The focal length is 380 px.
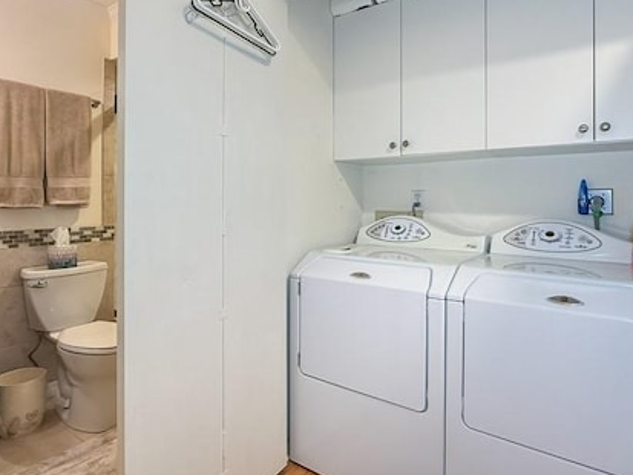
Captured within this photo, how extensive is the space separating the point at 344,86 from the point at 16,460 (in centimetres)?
249

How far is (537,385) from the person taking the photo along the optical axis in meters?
1.28

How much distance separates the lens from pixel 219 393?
4.85ft

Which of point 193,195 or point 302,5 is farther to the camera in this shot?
point 302,5

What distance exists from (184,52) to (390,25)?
108 centimetres

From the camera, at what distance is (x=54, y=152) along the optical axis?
2.42 meters

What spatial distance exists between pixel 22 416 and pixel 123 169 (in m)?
1.91

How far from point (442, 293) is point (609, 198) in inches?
36.8

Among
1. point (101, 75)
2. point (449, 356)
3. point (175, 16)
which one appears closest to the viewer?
point (175, 16)

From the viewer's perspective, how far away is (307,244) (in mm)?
1958

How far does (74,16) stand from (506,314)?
313 cm

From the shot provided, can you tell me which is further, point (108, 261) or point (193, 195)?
point (108, 261)

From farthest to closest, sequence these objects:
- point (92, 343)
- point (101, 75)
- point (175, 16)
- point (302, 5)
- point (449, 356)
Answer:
point (101, 75) > point (92, 343) > point (302, 5) > point (449, 356) > point (175, 16)

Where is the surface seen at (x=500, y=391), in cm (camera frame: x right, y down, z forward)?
(62, 51, 134)

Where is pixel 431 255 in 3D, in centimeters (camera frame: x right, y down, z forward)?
(54, 7, 182)

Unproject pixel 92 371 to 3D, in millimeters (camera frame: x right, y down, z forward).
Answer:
(-1201, 703, 2157)

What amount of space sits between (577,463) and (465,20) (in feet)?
5.49

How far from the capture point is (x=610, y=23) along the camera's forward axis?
131 cm

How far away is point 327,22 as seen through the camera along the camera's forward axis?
1.91m

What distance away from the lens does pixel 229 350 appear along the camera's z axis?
4.93 ft

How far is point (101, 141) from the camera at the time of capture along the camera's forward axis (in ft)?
8.87

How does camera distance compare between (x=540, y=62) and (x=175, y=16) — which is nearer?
(x=175, y=16)

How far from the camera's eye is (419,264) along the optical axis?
1.59m
